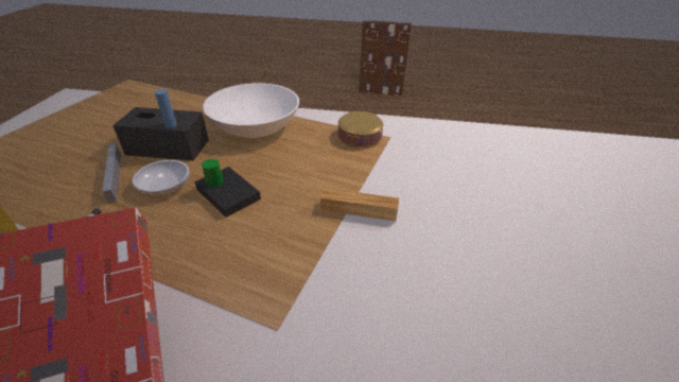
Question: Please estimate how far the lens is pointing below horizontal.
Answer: 39 deg.

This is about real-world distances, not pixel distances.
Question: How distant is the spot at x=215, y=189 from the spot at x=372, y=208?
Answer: 235 millimetres.

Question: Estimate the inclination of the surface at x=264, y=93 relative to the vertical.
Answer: 31 deg.

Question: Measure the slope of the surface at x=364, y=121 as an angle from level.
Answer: 0 deg.

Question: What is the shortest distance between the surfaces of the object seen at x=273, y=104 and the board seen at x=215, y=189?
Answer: 78 millimetres.

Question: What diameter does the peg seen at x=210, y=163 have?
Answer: 25 millimetres.

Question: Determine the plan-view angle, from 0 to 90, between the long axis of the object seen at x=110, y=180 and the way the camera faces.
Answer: 23 deg.

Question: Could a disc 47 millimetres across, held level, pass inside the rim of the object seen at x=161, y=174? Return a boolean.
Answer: True

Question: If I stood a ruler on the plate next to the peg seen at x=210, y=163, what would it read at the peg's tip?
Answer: 34 millimetres.

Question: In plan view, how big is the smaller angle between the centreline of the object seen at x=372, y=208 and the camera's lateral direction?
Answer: 11 deg.

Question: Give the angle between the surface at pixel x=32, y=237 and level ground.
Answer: 26 deg.

